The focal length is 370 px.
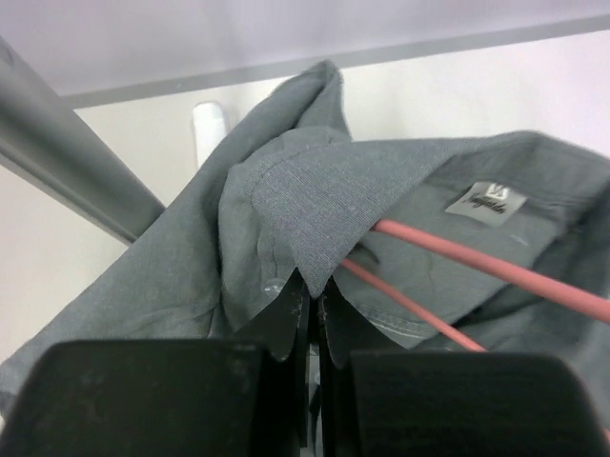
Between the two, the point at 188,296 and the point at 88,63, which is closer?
the point at 188,296

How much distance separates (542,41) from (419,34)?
120mm

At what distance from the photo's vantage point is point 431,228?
0.189 m

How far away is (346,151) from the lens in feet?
0.430

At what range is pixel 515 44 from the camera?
14.61 inches

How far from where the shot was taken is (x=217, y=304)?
167 mm

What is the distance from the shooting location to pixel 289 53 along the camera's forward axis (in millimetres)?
402

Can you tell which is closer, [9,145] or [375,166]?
[9,145]

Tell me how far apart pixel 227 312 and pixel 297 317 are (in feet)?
0.277

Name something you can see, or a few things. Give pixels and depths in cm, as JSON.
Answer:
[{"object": "neck label", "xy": [486, 200], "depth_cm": 17.9}]

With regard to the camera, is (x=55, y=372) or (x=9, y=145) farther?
(x=9, y=145)

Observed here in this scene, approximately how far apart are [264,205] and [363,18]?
1.049 ft

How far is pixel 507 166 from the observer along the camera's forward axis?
16.3 cm

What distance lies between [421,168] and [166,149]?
0.314m

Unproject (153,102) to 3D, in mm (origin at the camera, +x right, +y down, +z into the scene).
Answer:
(-165, -135, 392)

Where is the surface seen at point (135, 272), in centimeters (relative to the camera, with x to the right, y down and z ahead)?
(-6.9, 1.7, 14.7)

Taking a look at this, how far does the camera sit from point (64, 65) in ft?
1.272

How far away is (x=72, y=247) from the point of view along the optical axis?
0.339 meters
